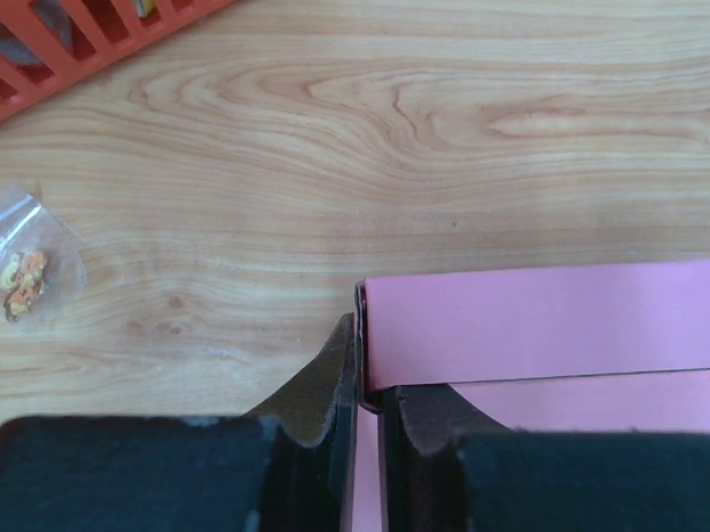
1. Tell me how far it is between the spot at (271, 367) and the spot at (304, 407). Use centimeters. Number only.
12.8
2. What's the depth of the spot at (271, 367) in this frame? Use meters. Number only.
0.205
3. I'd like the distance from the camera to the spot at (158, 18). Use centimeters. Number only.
19.8
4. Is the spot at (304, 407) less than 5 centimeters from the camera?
no
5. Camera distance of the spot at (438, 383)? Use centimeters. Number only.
9.4
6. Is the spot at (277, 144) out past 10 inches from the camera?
no
